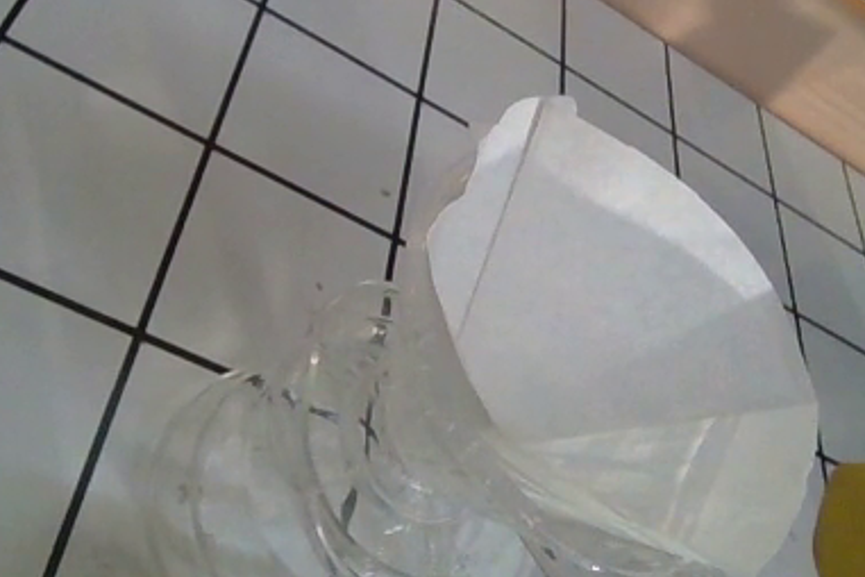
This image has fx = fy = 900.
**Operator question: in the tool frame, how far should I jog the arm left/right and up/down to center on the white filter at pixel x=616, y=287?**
0.063 meters to the right and 0.054 meters down

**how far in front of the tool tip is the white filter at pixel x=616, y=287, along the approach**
0.124 meters

